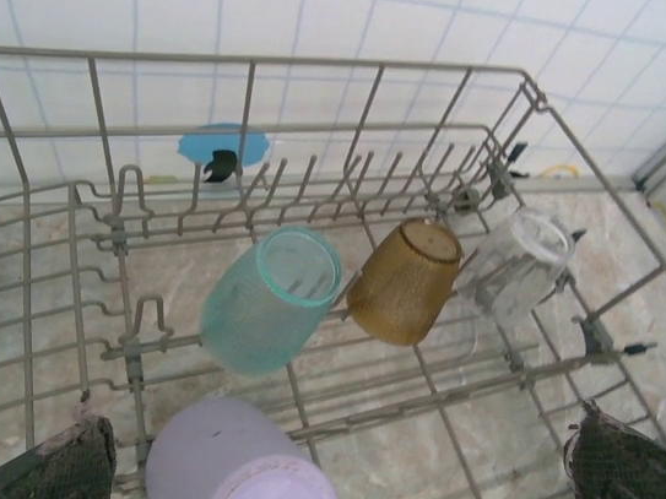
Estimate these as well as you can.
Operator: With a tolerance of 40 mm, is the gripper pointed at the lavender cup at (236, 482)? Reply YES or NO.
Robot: NO.
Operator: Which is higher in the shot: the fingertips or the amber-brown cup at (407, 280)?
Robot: The amber-brown cup at (407, 280) is higher in the shot.
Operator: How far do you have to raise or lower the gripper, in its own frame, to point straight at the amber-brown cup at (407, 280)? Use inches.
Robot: It's 3.3 in down.
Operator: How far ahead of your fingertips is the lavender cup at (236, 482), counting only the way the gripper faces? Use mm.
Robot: Around 61 mm forward.
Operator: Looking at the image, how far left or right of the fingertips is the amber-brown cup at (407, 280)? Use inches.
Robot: It comes to 1.8 in right.
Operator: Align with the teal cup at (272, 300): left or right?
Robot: Going by the photo, left.
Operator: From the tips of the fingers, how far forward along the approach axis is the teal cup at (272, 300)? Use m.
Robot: Roughly 0.166 m ahead of the tips.
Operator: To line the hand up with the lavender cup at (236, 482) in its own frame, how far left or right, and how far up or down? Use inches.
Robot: Go 1.7 in left and 3.4 in down.
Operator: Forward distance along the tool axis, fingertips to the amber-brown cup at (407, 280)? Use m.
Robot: 0.229 m in the pointing direction.
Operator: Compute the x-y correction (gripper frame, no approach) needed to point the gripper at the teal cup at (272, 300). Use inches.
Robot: Move the gripper 1.5 in left and 2.6 in down.
